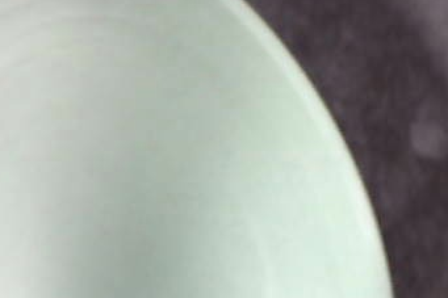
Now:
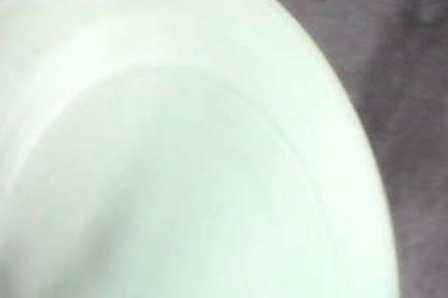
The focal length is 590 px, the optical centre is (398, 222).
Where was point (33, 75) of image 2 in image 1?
out of view
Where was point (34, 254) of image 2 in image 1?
out of view
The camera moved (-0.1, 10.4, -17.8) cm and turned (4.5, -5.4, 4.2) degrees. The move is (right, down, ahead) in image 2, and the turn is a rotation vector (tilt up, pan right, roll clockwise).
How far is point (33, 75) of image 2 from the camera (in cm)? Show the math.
Same point in image 1: out of view, so can't triangulate
Estimated depth ≈ 17.6 cm
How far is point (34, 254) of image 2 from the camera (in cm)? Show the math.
Same point in image 1: out of view, so can't triangulate
Estimated depth ≈ 18.7 cm
